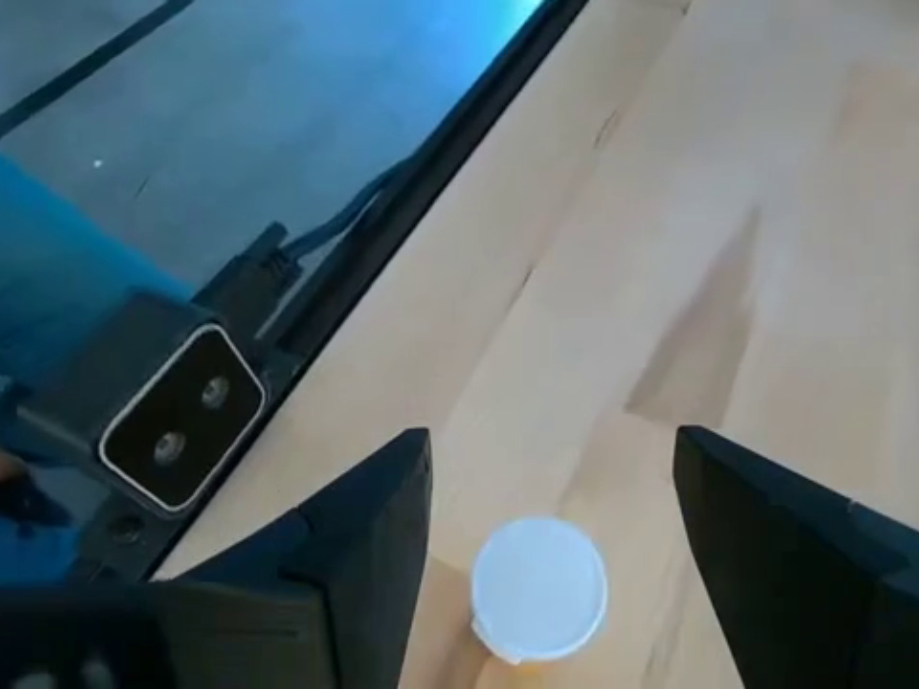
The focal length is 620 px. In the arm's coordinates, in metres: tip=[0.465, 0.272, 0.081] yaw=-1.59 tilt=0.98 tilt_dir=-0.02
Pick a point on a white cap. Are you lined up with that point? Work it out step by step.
White cap: at (538, 580)
Going straight down, the gripper lands at: (536, 578)
Offset right in the image ≈ -0.003 m
Offset up in the image ≈ -0.017 m
Image right, in the arm's axes = (cos(yaw), sin(yaw)) = (cos(-1.59), sin(-1.59)) = (-0.019, -1.000)
Image up, in the arm's axes = (-sin(yaw), cos(yaw)) = (1.000, -0.019)
Move = offset right · image right + offset up · image up = -0.003 · (-0.019, -1.000) + (-0.017) · (1.000, -0.019) = (-0.017, 0.003) m
New position = tip + move = (0.465, 0.272) + (-0.017, 0.003) = (0.448, 0.275) m
Length of the move = √((-0.017)² + 0.003²) = 0.017 m
Lined up (within 0.02 m)? 0.017 < 0.02, so yes
